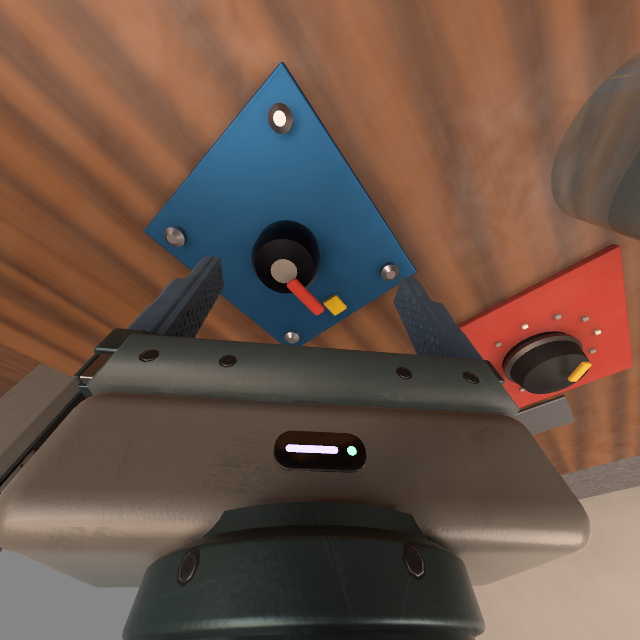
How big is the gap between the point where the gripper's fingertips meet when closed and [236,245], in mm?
96

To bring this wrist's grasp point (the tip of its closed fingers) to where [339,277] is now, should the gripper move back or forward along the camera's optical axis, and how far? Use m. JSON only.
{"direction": "forward", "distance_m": 0.076}

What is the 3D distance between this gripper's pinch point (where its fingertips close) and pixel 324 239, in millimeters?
70

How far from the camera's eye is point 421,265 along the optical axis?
0.788 feet

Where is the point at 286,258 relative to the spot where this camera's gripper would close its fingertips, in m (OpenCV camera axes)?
(-0.020, -0.021, 0.028)

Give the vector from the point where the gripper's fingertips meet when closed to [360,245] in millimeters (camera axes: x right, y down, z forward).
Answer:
(40, -40, 58)

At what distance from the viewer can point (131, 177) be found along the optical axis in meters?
0.19

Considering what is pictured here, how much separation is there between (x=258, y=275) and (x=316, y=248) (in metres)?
0.05

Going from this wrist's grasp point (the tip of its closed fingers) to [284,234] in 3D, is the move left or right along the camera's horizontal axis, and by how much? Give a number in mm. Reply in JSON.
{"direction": "left", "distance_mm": 21}

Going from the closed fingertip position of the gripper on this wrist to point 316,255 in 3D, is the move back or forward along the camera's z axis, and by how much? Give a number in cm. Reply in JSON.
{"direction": "forward", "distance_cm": 3.7}

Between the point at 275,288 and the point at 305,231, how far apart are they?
51mm

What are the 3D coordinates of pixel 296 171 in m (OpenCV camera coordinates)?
(-0.017, -0.108, 0.186)

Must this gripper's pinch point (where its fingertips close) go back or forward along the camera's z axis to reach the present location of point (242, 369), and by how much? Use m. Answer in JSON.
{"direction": "back", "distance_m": 0.093}

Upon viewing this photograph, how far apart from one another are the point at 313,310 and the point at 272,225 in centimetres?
7.4

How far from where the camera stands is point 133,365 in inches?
2.58

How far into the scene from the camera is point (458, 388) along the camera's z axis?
72 millimetres

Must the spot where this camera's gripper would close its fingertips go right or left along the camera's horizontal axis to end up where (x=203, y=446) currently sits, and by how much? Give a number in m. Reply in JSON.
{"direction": "left", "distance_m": 0.018}

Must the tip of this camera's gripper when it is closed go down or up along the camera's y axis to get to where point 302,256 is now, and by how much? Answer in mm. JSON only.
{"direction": "up", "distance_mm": 23}

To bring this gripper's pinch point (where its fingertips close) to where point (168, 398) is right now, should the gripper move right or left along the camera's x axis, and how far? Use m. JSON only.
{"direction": "left", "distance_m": 0.030}

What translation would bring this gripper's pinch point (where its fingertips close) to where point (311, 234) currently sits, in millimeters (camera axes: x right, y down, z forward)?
(-2, -45, 45)
